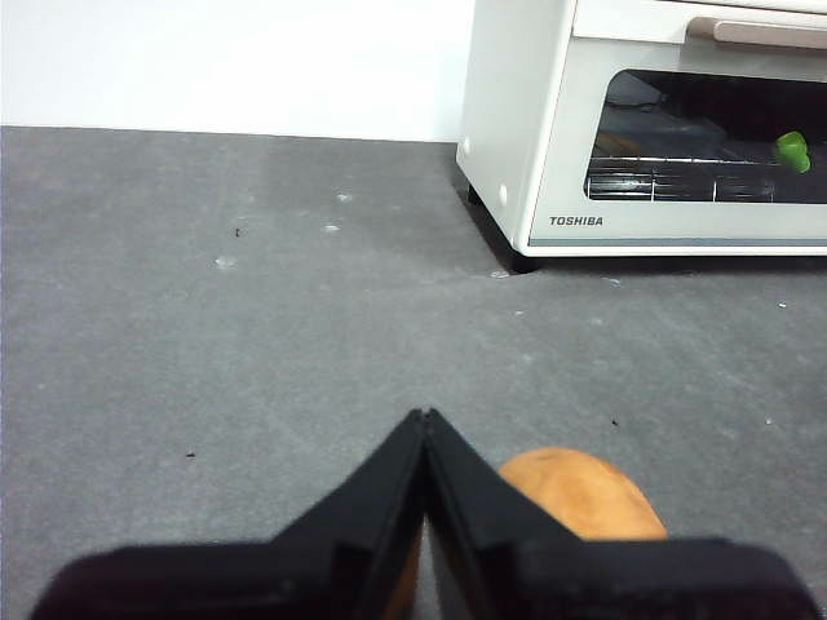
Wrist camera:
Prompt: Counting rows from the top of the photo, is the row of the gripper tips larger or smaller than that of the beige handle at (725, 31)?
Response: larger

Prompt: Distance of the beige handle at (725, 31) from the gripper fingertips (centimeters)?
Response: approximately 34.4 cm

